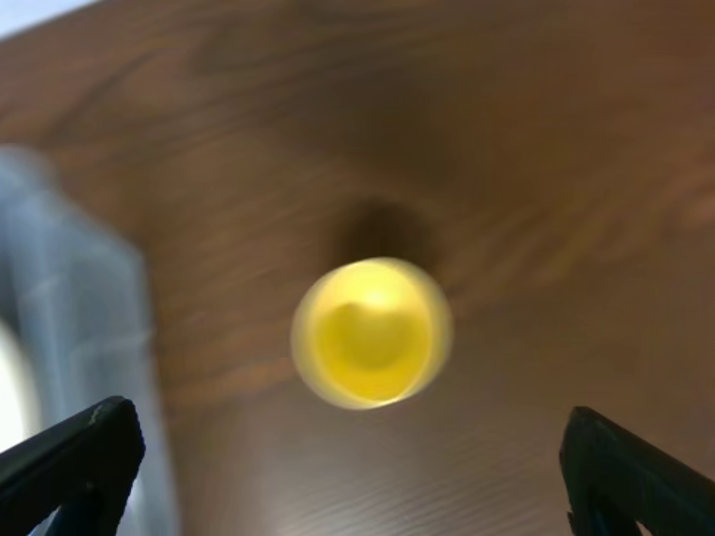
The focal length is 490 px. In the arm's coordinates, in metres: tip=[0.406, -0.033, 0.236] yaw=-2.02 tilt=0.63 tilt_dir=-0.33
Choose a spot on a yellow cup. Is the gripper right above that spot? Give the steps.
Yellow cup: pixel (373, 314)
Going straight down, the gripper lands at: (375, 387)
Error right in the picture ≈ -0.002 m
Error up in the picture ≈ 0.049 m
Picture right, in the arm's axes = (cos(yaw), sin(yaw)) = (cos(-2.02), sin(-2.02)) = (-0.434, -0.901)
Picture up, in the arm's axes = (-sin(yaw), cos(yaw)) = (0.901, -0.434)
Move = error right × picture right + error up × picture up = -0.002 × (-0.434, -0.901) + 0.049 × (0.901, -0.434) = (0.045, -0.019) m
New position = tip + move = (0.406, -0.033) + (0.045, -0.019) = (0.451, -0.052) m
Length of the move = √(0.045² + (-0.019)²) = 0.049 m
Lined up (within 0.02 m)? 0.049 ≥ 0.02, so no
